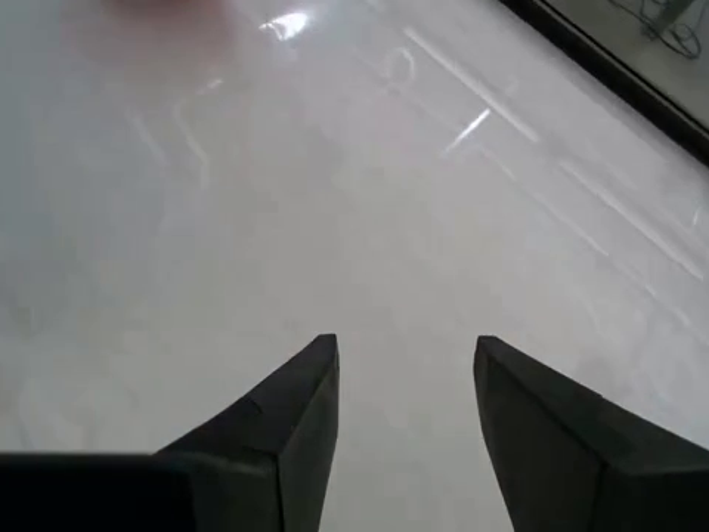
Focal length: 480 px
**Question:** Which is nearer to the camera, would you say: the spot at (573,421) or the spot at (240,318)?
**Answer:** the spot at (573,421)

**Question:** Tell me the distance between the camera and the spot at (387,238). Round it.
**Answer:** 27 cm

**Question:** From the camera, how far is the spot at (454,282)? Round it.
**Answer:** 27 cm

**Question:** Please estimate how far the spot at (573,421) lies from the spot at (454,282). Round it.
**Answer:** 21 cm

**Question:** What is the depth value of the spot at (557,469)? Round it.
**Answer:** 7 cm

